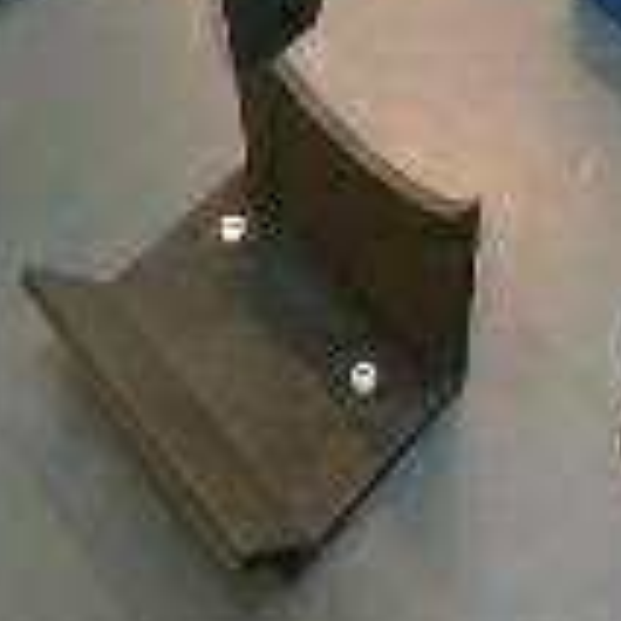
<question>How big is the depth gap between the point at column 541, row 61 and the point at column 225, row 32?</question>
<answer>256 mm</answer>
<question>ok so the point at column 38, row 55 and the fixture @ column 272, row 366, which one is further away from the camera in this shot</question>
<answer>the point at column 38, row 55</answer>
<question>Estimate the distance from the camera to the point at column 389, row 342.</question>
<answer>342 mm</answer>
